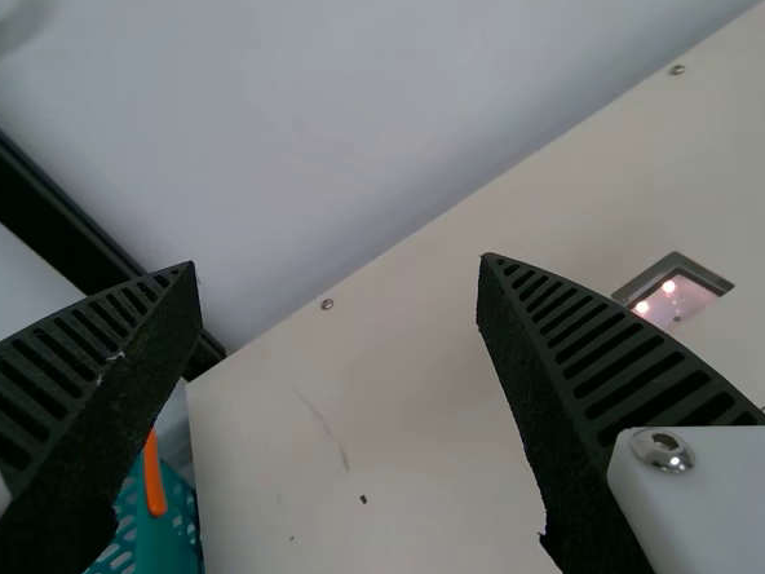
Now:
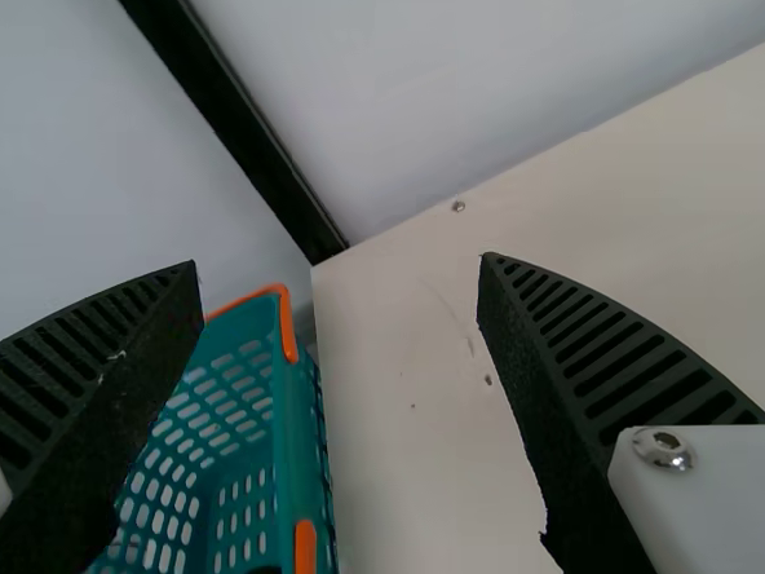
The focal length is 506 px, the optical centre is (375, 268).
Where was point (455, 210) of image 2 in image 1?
[324, 308]
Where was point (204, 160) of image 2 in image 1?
[50, 294]
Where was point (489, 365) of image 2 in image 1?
[366, 478]
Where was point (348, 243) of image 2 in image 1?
[223, 352]
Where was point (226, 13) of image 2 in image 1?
[52, 147]
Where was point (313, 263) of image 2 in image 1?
[188, 379]
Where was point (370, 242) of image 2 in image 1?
[245, 350]
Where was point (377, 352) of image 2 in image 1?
[257, 480]
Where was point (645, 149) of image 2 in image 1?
[487, 233]
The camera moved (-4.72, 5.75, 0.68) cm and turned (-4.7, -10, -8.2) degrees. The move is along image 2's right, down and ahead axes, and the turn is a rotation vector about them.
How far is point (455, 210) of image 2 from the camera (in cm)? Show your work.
In image 1: (324, 308)
Lens distortion: small
Corrected for the turn = (324, 308) rotated by (4.7, 10, 8.2) degrees = (410, 265)
Parallax in y = 265 − 210 = 55 px
Pixels from centre = 265 − 268 = -3 px
Depth = (focal length × move down − pixels from centre × move ahead) ÷ parallax = (506 × 5.75 − (-3) × 0.68) ÷ 55 = (2909.5 − (-2.04)) ÷ 55 = 2911.54 ÷ 55 = 52.9 cm
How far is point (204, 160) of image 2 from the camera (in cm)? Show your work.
In image 1: (50, 294)
Lens distortion: small
Corrected for the turn = (50, 294) rotated by (4.7, 10, 8.2) degrees = (165, 215)
Parallax in y = 215 − 160 = 55 px
Pixels from centre = 215 − 268 = -53 px
Depth = (focal length × move down − pixels from centre × move ahead) ÷ parallax = (506 × 5.75 − (-53) × 0.68) ÷ 55 = (2909.5 − (-36.04)) ÷ 55 = 2945.54 ÷ 55 = 53.6 cm
